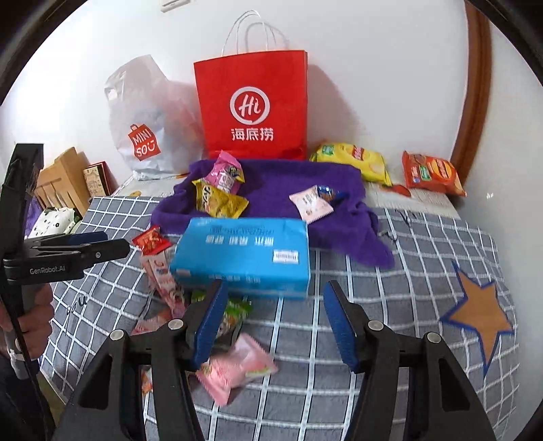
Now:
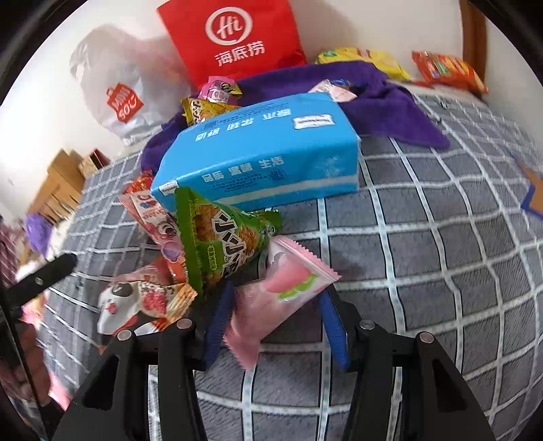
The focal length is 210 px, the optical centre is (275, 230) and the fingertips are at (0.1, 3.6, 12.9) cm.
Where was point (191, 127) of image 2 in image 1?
[201, 219]
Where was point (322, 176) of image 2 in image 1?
[283, 289]
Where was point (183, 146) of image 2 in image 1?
[195, 240]
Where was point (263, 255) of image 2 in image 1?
[237, 328]
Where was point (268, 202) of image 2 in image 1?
[246, 293]
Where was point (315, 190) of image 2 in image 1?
[277, 294]
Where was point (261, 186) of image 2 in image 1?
[244, 287]
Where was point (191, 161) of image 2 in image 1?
[201, 260]
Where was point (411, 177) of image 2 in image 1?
[349, 293]
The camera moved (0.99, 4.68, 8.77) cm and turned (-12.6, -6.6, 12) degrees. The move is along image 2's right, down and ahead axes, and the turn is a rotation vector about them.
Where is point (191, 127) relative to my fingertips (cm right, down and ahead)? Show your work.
Same point in image 1: (201, 219)
Lens distortion: too large to triangulate
Depth ≈ 17.2 cm
Right of the camera ≈ -8.2 cm
Down from the camera ≈ -9.9 cm
Offset = (right, down, depth) - fingertips = (-8.2, -9.9, 17.2) - (0.1, 3.6, 12.9) = (-8.3, -13.5, 4.3) cm
Between the fingers? no
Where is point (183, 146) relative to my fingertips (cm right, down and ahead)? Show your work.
Same point in image 1: (195, 240)
Lens distortion: too large to triangulate
Depth ≈ 15.2 cm
Right of the camera ≈ -7.7 cm
Down from the camera ≈ -7.0 cm
Offset = (right, down, depth) - fingertips = (-7.7, -7.0, 15.2) - (0.1, 3.6, 12.9) = (-7.8, -10.6, 2.3) cm
Between the fingers? no
